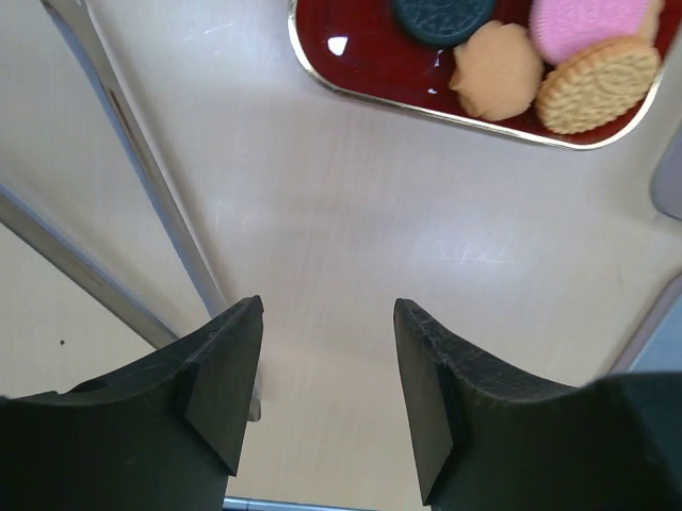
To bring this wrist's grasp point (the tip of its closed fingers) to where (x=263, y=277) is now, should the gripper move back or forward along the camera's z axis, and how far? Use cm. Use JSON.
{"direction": "forward", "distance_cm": 8.3}

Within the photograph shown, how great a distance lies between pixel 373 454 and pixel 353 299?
12.0 cm

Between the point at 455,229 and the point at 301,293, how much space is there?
9.3 cm

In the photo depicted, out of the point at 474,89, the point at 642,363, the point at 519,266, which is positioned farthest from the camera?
the point at 642,363

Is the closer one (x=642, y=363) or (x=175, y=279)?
(x=175, y=279)

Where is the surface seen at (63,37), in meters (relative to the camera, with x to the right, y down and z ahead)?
(-0.126, -0.101, 0.186)

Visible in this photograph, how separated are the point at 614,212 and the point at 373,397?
178mm

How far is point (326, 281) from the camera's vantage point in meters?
0.236

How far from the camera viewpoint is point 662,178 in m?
0.219

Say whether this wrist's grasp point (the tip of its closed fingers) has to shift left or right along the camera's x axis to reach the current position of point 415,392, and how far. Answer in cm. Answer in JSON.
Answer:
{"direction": "right", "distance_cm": 2.5}

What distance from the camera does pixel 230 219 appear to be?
22.0cm

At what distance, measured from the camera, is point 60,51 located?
18.8 cm

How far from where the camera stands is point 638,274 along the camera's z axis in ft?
0.800

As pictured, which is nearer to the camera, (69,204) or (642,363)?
(69,204)

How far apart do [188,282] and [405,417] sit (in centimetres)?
16.3

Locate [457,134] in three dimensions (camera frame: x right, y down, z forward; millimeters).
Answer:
(57, -64, 210)

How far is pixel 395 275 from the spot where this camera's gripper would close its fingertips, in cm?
9.4

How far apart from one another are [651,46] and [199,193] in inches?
8.70

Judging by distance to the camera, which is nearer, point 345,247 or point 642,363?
point 345,247

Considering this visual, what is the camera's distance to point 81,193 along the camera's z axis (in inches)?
8.31

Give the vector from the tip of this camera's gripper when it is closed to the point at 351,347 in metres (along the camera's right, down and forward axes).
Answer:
(0.010, 0.036, 0.103)

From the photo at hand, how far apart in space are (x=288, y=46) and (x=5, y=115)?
13.8 centimetres

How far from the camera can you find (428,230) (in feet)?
0.747

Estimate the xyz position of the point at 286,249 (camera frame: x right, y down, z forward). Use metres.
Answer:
(-0.032, -0.006, 0.227)

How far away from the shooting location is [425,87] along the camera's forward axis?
7.63 inches

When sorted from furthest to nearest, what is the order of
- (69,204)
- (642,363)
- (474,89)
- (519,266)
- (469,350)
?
(642,363) → (519,266) → (69,204) → (474,89) → (469,350)

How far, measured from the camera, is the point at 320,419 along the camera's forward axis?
0.891ft
